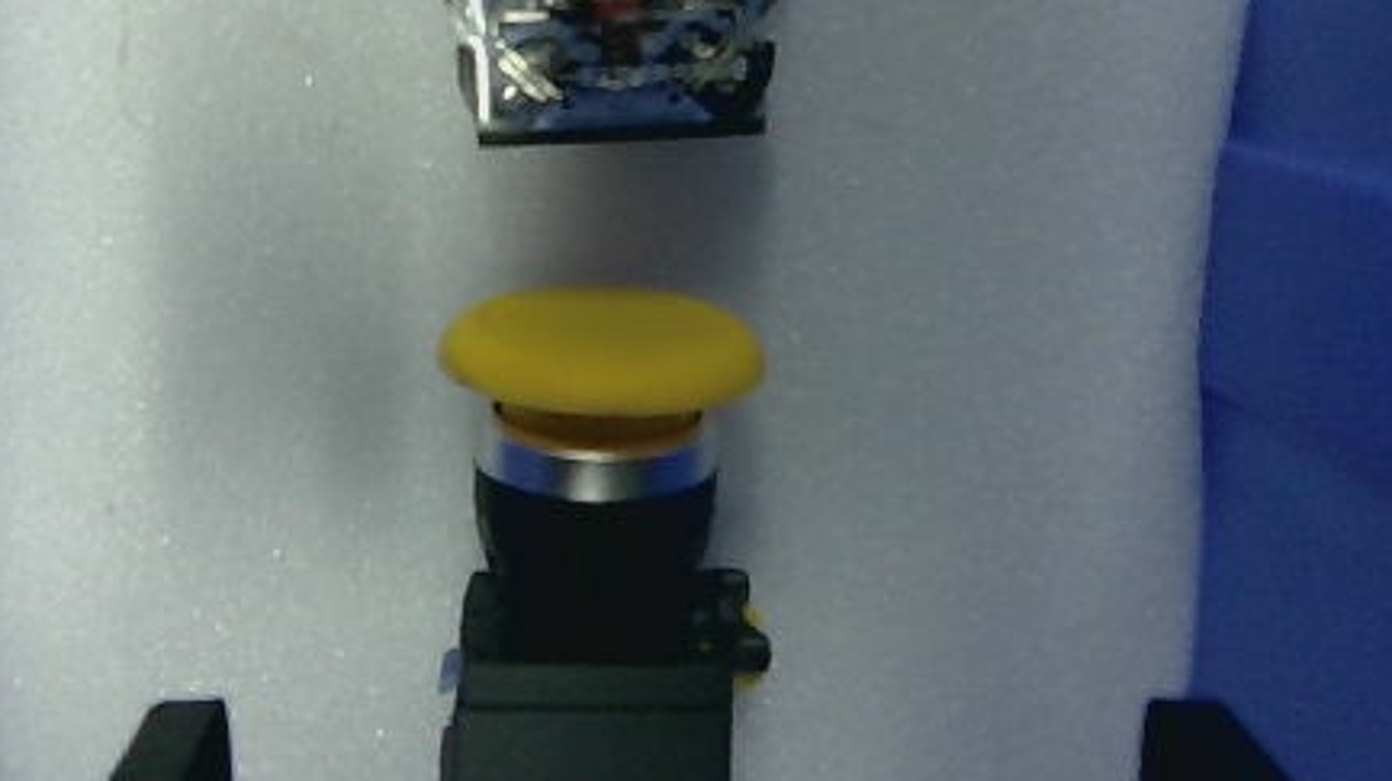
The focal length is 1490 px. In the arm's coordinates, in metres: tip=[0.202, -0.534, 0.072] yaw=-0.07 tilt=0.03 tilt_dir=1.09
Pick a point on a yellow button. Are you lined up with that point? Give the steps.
Yellow button: at (564, 348)
Spot straight below the gripper: (690, 681)
Offset right in the picture ≈ -0.014 m
Offset up in the picture ≈ 0.039 m
Picture right, in the arm's axes = (cos(yaw), sin(yaw)) = (cos(-0.07), sin(-0.07)) = (0.998, -0.070)
Picture up, in the arm's axes = (-sin(yaw), cos(yaw)) = (0.070, 0.998)
Move = offset right × picture right + offset up × picture up = -0.014 × (0.998, -0.070) + 0.039 × (0.070, 0.998) = (-0.011, 0.040) m
New position = tip + move = (0.202, -0.534) + (-0.011, 0.040) = (0.191, -0.494) m
Length of the move = √((-0.011)² + 0.040²) = 0.041 m
Lined up (within 0.02 m)? 0.041 ≥ 0.02, so no
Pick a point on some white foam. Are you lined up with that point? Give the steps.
White foam: at (223, 207)
Spot straight below the gripper: (690, 681)
Offset right in the picture ≈ -0.059 m
Offset up in the picture ≈ 0.054 m
Picture right, in the arm's axes = (cos(yaw), sin(yaw)) = (cos(-0.07), sin(-0.07)) = (0.998, -0.070)
Picture up, in the arm's axes = (-sin(yaw), cos(yaw)) = (0.070, 0.998)
Move = offset right × picture right + offset up × picture up = -0.059 × (0.998, -0.070) + 0.054 × (0.070, 0.998) = (-0.055, 0.058) m
New position = tip + move = (0.202, -0.534) + (-0.055, 0.058) = (0.147, -0.476) m
Length of the move = √((-0.055)² + 0.058²) = 0.080 m
Lined up (within 0.02 m)? 0.080 ≥ 0.02, so no
